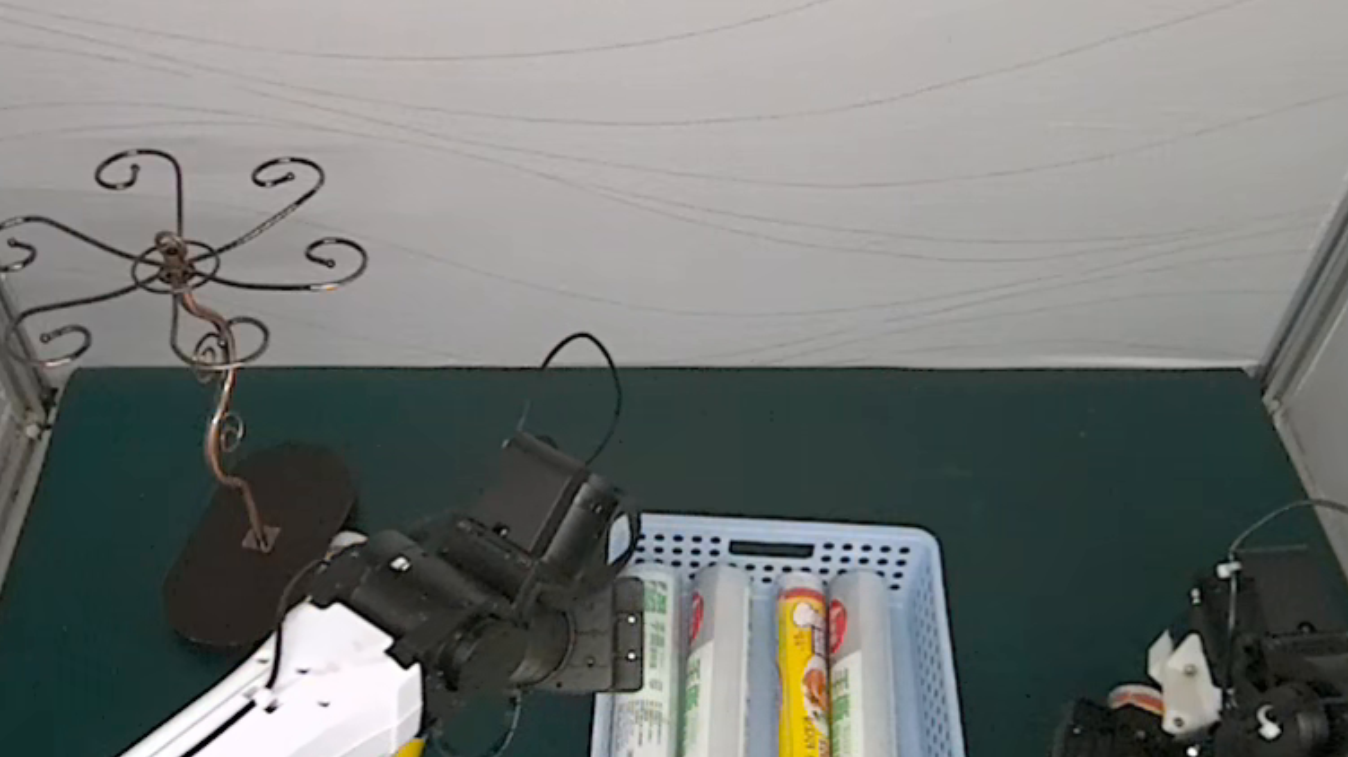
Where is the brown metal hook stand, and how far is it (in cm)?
(245, 241), 88.2 cm
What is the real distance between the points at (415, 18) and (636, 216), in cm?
25.9
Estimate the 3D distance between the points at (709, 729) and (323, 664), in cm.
47.0
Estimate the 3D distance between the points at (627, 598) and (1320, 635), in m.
0.36
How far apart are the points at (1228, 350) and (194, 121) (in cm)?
97.7
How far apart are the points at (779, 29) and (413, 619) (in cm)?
63.6
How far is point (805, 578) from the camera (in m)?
1.05
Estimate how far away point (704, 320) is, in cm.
123.6
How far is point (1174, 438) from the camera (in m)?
1.21
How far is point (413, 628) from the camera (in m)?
0.56
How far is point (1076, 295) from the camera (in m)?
1.21
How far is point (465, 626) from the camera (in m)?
0.57
